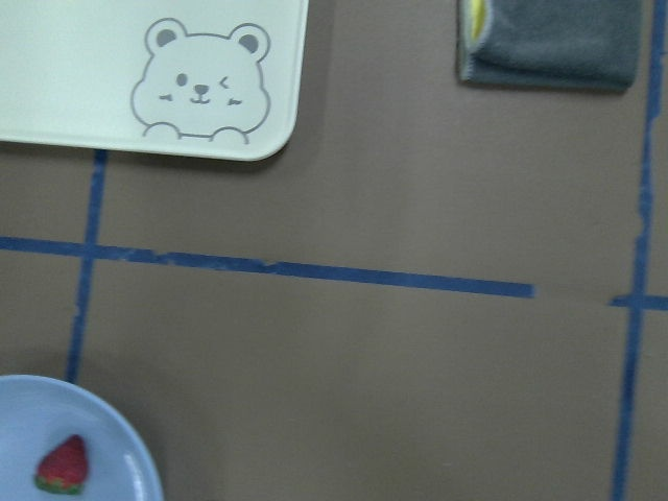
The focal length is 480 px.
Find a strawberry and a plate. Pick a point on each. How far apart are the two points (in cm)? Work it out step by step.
Strawberry: at (61, 474), depth ≈ 33.1 cm
Plate: at (43, 409), depth ≈ 34.2 cm
Gap across the image ≈ 4.5 cm
Depth gap = 34.2 - 33.1 = 1.1 cm
Straight-line distance = √(gap across the image² + depth gap²) = √(4.5² + 1.1²) = 4.6 cm
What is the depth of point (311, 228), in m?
0.349
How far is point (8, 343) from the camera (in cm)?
35.1
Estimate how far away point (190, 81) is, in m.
0.354
